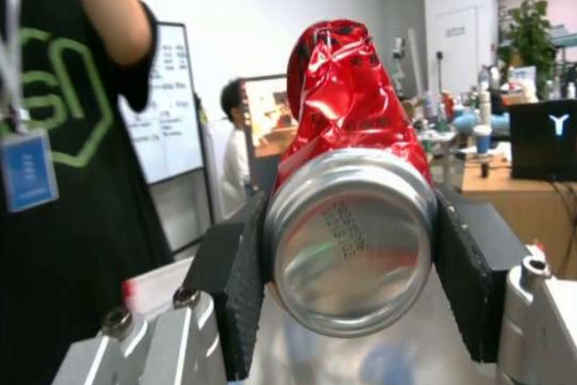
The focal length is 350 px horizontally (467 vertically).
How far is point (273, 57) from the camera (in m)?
4.04
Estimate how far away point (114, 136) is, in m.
0.69
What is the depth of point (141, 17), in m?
0.60
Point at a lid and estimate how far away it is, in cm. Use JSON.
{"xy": [349, 222], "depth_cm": 9.7}
